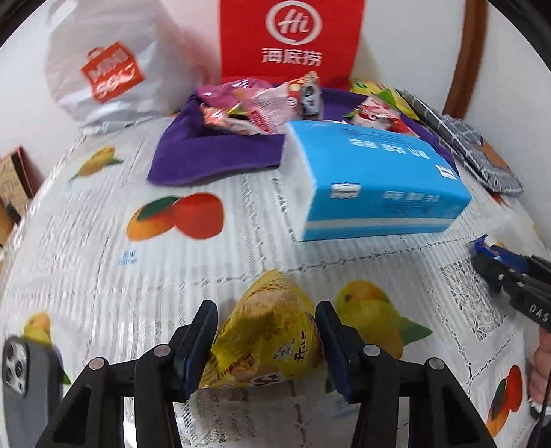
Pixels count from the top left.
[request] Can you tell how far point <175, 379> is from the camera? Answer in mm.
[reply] 59
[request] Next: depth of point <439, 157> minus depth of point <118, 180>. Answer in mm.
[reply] -32
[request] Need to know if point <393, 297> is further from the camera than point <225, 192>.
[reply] No.
